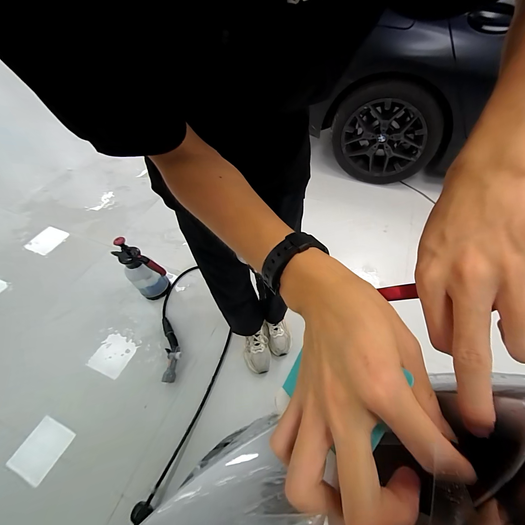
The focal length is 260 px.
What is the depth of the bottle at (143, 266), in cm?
116.5
